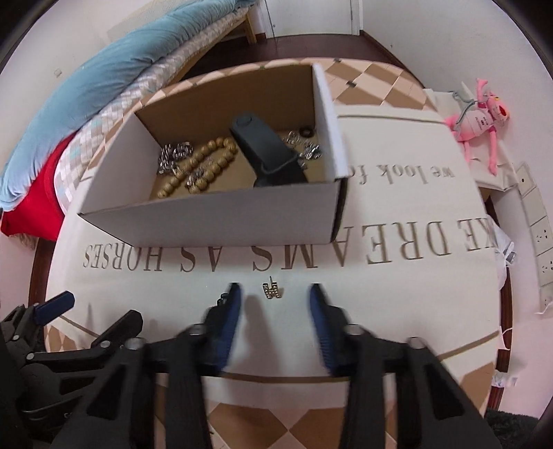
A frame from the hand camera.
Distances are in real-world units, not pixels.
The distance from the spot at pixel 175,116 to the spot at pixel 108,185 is 9 cm.
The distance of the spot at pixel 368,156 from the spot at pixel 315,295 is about 13 cm.
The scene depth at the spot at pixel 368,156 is 16 cm.
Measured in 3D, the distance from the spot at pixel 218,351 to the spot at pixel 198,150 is 19 cm.
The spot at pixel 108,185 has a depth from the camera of 14 cm.
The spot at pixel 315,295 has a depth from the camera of 10 cm.
